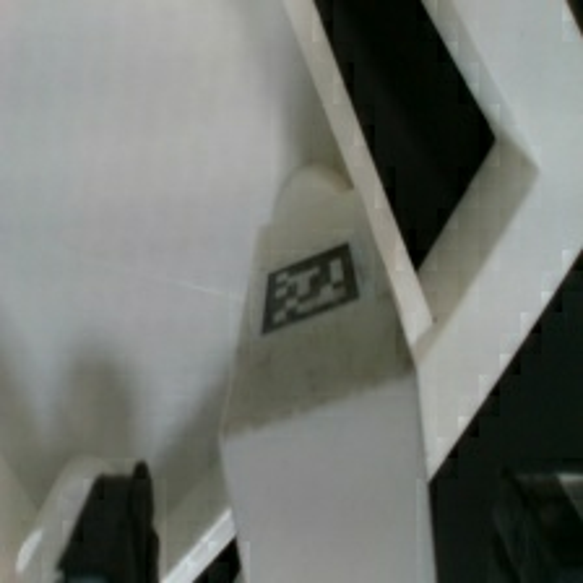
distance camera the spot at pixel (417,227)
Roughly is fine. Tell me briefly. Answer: Roughly 15cm from the viewpoint.
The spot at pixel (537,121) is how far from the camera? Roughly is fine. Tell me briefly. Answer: Around 12cm.
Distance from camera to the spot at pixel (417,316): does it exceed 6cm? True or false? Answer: true
